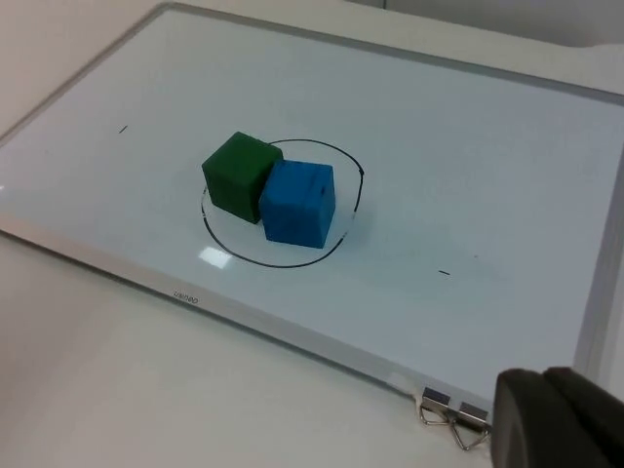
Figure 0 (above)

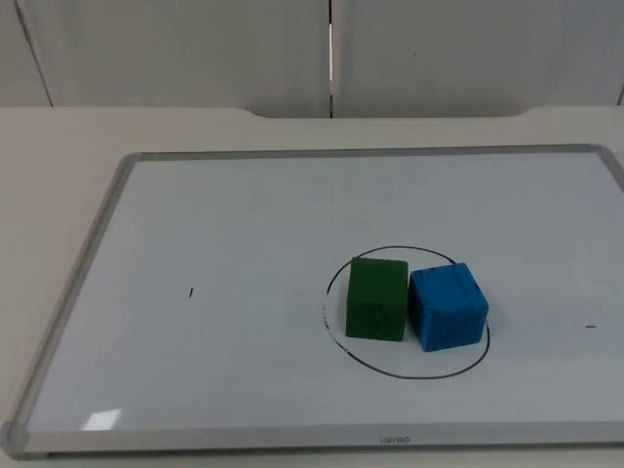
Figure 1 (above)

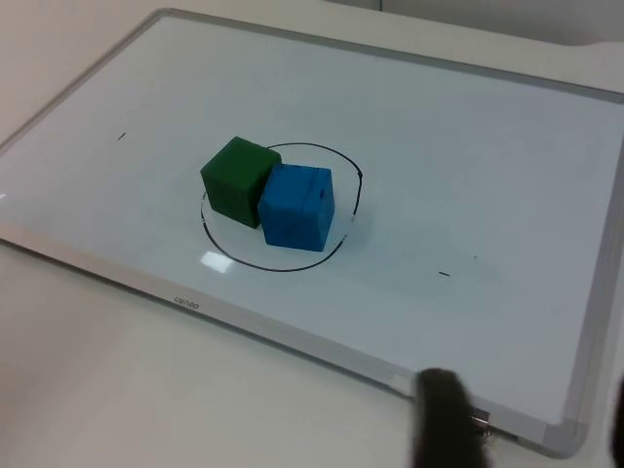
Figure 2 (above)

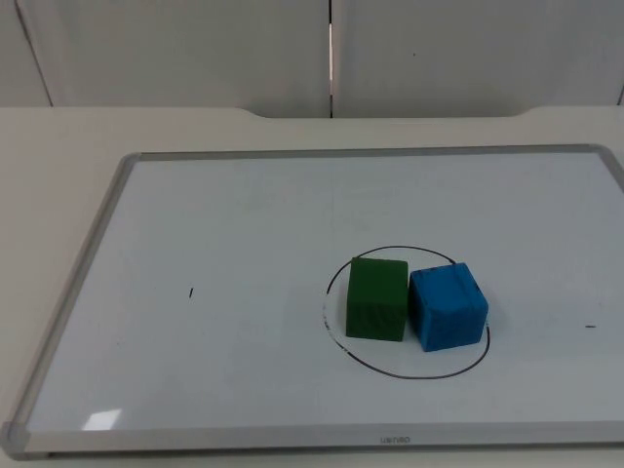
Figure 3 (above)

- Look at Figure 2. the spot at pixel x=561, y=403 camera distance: 39.4 centimetres
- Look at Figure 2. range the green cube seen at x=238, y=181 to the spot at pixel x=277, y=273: 8.2 centimetres
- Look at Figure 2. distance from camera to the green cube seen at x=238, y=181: 48.1 centimetres
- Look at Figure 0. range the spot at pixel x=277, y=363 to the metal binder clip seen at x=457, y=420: 13.0 centimetres
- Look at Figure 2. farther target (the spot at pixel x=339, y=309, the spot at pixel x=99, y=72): the spot at pixel x=99, y=72
